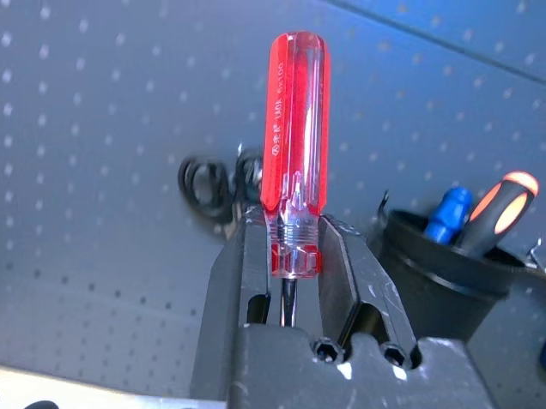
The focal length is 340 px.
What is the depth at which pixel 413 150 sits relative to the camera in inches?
9.69

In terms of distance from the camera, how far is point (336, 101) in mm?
234

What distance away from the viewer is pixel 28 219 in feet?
0.909

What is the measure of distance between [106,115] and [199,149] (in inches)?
2.75

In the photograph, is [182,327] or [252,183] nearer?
[252,183]

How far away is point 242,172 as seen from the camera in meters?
0.224

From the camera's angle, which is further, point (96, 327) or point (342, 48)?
point (96, 327)

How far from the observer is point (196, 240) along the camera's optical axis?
28.1 cm

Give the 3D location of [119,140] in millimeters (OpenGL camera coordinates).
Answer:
(-113, 47, -249)

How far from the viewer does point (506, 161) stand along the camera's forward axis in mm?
249

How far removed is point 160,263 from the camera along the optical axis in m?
0.291

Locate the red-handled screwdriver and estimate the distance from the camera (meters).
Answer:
(294, 144), 0.111 meters

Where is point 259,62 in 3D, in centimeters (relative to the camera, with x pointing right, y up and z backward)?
(-0.9, 9.5, -22.5)

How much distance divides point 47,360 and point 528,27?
0.493 metres

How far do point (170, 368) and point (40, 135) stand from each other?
0.810 ft

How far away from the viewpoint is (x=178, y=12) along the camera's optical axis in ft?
0.702

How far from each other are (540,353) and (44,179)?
1.534ft
